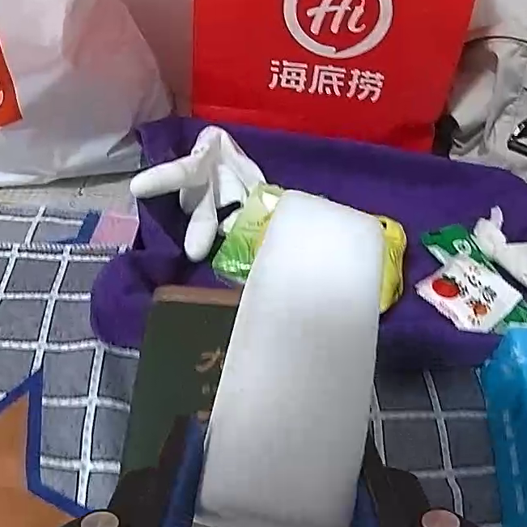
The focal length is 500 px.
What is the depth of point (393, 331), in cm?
29.7
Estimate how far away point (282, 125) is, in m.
0.426
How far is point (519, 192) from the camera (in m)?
0.420
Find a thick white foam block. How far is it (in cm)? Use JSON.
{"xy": [291, 411], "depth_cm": 10.0}
